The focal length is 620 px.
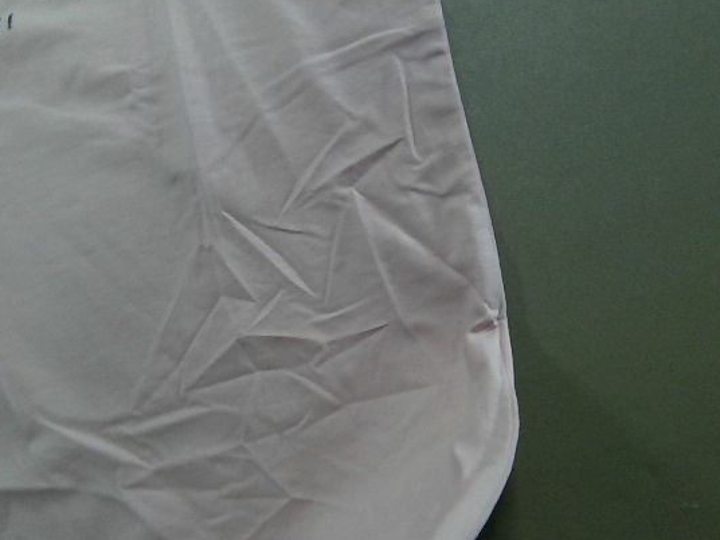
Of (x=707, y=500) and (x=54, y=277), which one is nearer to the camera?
(x=707, y=500)

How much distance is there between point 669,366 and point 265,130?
0.18 m

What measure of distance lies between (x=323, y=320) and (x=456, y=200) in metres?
0.07

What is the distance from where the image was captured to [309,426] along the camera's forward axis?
0.803ft

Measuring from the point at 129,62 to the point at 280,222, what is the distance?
0.10 meters

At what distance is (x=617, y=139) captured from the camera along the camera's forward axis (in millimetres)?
235

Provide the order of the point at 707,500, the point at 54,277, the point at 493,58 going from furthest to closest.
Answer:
1. the point at 54,277
2. the point at 493,58
3. the point at 707,500

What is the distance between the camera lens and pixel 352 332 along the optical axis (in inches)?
9.68

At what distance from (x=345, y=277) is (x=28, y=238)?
14.4 centimetres

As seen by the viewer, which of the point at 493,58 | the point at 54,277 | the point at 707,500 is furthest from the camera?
the point at 54,277

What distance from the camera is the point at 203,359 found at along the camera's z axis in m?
0.26

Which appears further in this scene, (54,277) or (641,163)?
(54,277)

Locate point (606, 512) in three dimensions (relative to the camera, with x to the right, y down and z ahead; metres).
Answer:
(0.089, 0.088, 0.221)

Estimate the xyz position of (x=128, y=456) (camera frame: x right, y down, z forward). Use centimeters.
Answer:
(-9.6, 7.7, 25.7)

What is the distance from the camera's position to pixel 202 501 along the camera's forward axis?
0.817 ft

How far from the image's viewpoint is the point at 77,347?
0.27 metres

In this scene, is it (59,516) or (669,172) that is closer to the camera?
(669,172)

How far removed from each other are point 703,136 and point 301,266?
0.16m

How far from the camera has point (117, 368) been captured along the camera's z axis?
0.26 m

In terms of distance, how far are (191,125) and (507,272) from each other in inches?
5.74

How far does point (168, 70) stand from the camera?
0.895 ft

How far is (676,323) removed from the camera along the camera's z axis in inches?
8.82

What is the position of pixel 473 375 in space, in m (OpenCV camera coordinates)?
(0.043, 0.040, 0.235)
